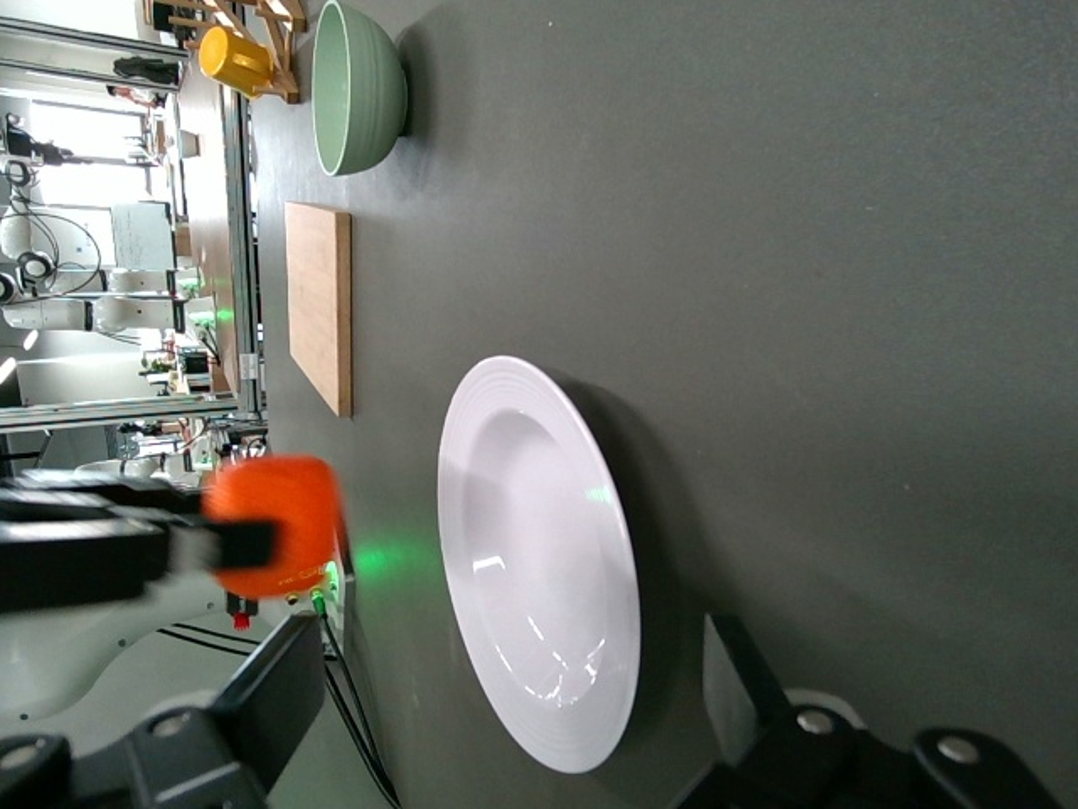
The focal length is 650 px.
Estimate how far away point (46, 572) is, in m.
0.248
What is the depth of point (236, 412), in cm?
211.4
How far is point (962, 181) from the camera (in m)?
0.176
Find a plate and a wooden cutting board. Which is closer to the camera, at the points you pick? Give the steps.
Plate: at (536, 551), depth ≈ 38.6 cm
Wooden cutting board: at (315, 231), depth ≈ 80.1 cm
Comparison: 38.6 < 80.1
Closer: plate
